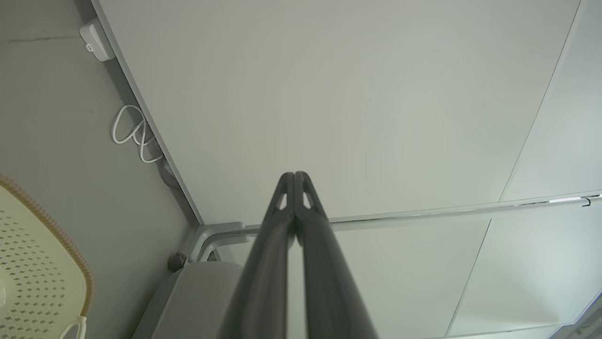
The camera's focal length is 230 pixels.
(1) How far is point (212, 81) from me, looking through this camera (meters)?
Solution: The camera is 0.638 meters from point (212, 81).
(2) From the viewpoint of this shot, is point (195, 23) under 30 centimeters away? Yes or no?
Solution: No
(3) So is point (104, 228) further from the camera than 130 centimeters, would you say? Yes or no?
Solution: No
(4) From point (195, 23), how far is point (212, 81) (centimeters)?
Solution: 14.3 centimeters or so.
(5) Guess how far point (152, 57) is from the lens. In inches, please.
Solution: Its depth is about 23.7 inches.
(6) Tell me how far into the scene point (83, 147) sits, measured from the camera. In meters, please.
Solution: Roughly 0.546 meters.
